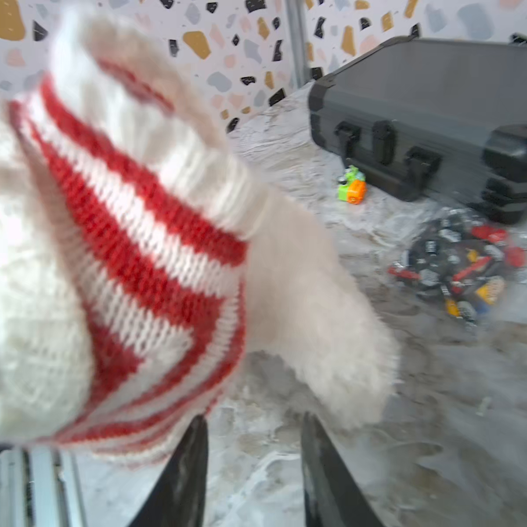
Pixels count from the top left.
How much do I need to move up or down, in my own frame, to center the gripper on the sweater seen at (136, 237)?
Up 2.4 inches
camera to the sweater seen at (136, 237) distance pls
Roughly 2.7 inches
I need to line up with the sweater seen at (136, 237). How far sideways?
Left 1.0 inches
